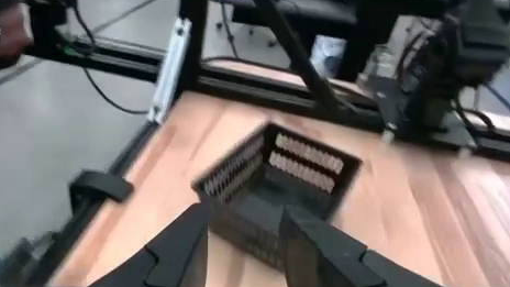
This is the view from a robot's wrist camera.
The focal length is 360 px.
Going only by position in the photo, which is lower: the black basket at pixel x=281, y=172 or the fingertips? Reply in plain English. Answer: In the photo, the fingertips appear lower than the black basket at pixel x=281, y=172.
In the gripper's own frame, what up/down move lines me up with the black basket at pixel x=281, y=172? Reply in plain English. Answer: The up/down offset of the black basket at pixel x=281, y=172 from the tool axis, in the gripper's own frame, is 4.1 in down.
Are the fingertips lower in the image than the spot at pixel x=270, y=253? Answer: No.
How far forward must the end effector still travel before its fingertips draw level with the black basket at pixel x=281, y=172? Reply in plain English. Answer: The remaining forward travel before the fingers are even with the black basket at pixel x=281, y=172 is 11.2 in.
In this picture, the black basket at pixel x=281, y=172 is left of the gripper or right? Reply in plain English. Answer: For alignment with the black basket at pixel x=281, y=172, the direction of travel is right.
